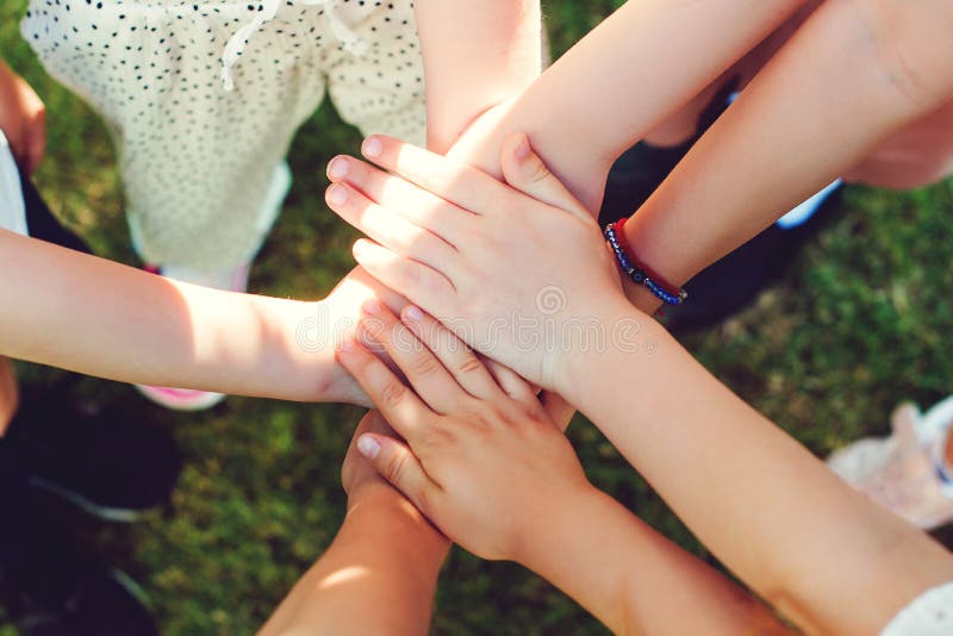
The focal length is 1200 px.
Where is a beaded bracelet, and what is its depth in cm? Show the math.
Pixel: (641, 268)
Endpoints: (605, 226), (677, 304)
Apparent span = √((677 - 605)² + (304 - 226)²) = 106 px
Actual span ≈ 4.6 cm
Depth = focal length · actual span / apparent span = 1200 · 4.6 / 106 = 52.1 cm
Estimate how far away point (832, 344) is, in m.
0.708
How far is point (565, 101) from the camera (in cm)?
49.4
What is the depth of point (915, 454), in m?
0.622
